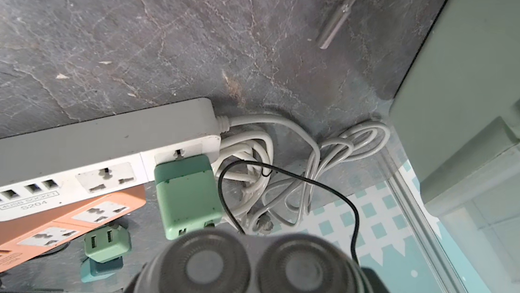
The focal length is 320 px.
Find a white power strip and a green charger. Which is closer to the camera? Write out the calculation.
White power strip: at (88, 161), depth ≈ 20.1 cm
Green charger: at (187, 193), depth ≈ 22.2 cm
Depths: 20.1 < 22.2
Answer: white power strip
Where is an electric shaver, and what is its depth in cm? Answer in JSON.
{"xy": [248, 280], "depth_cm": 6.4}
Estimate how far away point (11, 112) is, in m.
0.18
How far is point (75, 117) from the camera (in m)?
0.21
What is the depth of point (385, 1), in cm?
22.2
